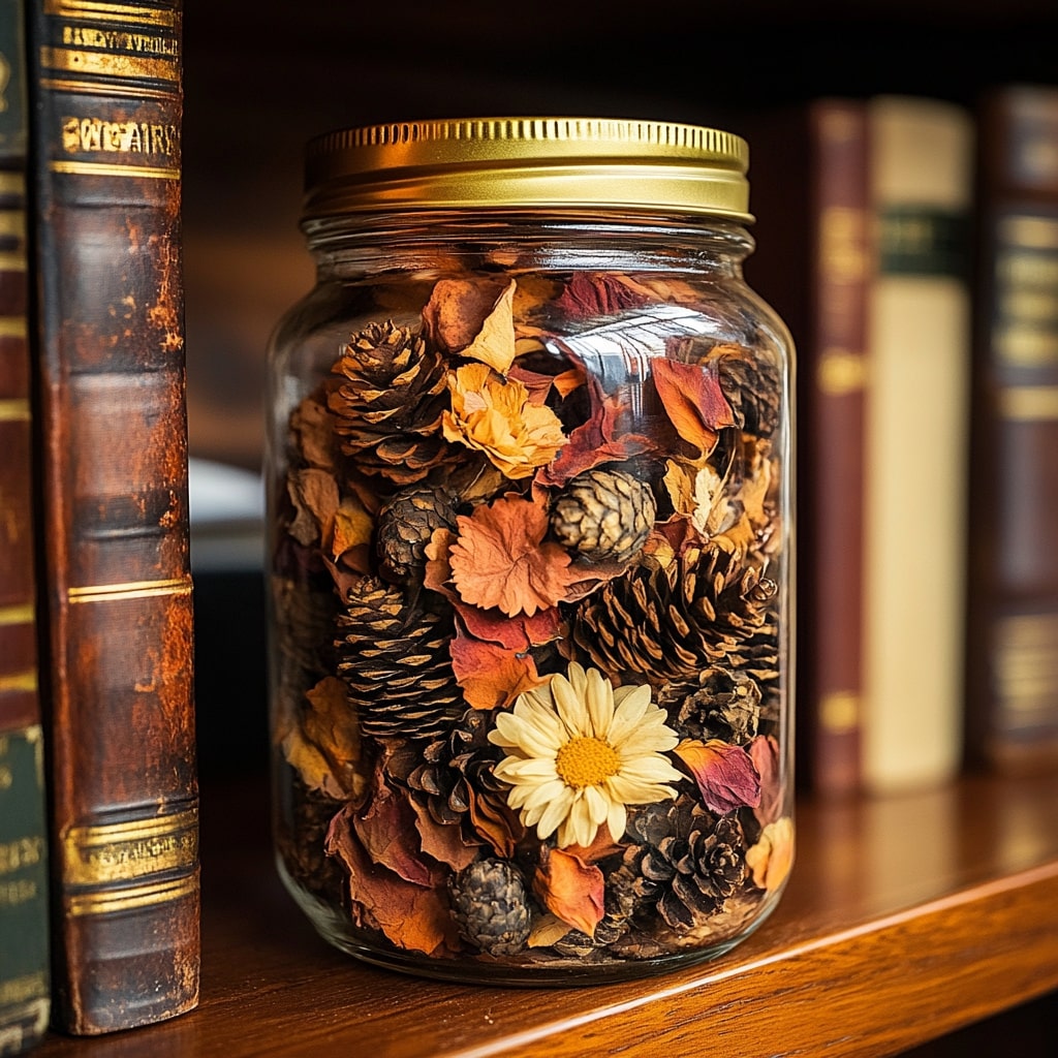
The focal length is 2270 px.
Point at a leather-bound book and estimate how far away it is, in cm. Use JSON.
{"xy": [828, 399], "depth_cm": 62.7}
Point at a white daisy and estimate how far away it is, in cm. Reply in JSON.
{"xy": [584, 755], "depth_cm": 47.0}
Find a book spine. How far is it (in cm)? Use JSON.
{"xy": [916, 440], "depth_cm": 65.1}
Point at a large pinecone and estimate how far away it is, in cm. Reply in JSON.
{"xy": [682, 619], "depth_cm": 47.4}
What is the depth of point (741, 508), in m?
0.492
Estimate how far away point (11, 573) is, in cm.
43.6
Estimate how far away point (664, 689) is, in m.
0.477
